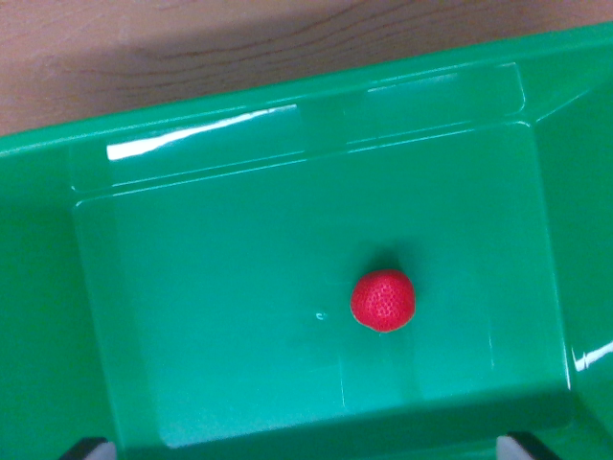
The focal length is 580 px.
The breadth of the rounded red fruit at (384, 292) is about 5.0 centimetres.
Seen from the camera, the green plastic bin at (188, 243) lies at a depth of 49.4 centimetres.
